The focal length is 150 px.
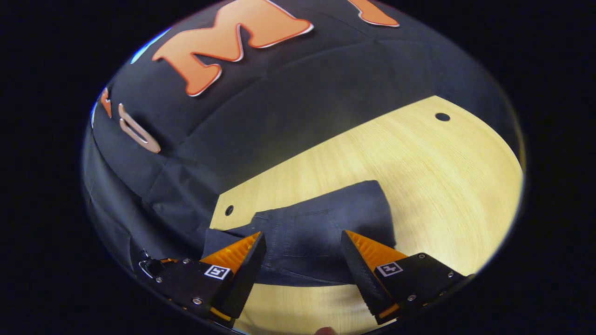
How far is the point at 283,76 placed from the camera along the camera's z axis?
12.20 inches

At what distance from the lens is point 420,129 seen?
0.311 meters

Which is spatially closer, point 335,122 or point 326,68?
point 326,68

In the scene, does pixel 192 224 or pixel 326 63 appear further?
pixel 192 224

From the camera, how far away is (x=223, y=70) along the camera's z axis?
0.261 metres

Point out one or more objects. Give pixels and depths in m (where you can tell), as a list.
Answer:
- table (442,186)
- jeans (321,227): 0.291 m

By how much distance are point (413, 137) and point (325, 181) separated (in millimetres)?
297

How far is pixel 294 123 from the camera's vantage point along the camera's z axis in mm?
442

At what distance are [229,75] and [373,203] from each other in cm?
48.1

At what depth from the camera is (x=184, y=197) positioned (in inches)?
23.81

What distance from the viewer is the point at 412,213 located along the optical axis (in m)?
0.216

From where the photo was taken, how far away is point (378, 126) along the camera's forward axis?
16.23 inches

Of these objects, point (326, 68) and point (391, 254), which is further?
point (326, 68)

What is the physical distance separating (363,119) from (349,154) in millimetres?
160

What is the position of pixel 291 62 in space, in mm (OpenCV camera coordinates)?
(-18, -310, 277)

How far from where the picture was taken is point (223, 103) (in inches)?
13.59

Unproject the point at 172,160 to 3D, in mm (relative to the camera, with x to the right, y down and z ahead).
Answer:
(-544, -52, 469)

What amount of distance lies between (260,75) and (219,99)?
0.139 m
